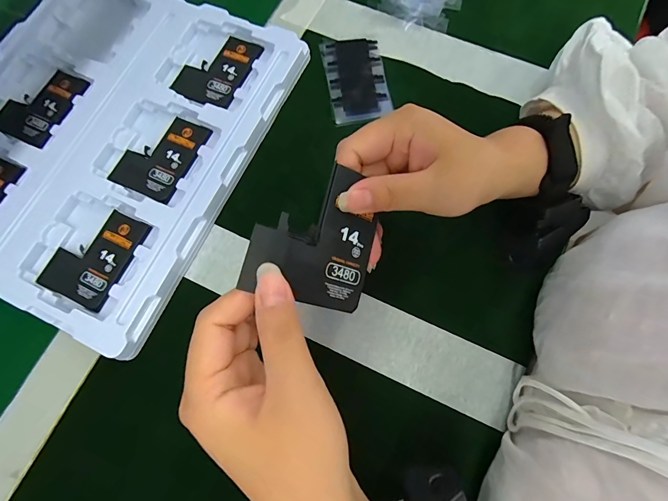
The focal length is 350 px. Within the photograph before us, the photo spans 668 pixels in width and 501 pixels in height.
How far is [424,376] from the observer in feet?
0.892

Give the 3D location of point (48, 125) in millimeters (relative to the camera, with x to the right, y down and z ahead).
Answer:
(-269, -118, 334)

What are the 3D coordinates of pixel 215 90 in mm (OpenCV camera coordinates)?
(-111, -150, 332)

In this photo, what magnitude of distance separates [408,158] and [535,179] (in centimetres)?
10.5

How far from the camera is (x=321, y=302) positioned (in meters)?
0.190

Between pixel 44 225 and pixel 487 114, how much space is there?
1.355 feet

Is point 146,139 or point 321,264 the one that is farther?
point 146,139

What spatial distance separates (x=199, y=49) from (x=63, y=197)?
0.188m

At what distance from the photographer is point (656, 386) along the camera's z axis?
17.7cm

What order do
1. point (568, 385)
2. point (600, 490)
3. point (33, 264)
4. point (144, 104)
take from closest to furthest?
point (600, 490), point (568, 385), point (33, 264), point (144, 104)

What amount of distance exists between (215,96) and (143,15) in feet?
0.430

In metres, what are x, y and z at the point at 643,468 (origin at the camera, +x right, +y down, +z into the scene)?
(0.146, 0.103, 0.167)

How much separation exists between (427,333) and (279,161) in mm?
207

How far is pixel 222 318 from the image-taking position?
0.166 metres

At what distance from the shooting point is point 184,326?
0.441 metres

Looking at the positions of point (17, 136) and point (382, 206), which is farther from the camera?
point (17, 136)

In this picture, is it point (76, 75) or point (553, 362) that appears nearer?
point (553, 362)

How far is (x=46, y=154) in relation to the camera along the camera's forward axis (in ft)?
1.055

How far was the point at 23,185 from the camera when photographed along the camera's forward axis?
1.038ft

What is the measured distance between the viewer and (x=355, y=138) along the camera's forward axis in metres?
0.202

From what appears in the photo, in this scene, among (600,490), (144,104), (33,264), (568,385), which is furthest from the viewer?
(144,104)

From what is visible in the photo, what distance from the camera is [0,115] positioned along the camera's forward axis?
1.124ft

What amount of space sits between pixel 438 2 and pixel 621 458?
419mm
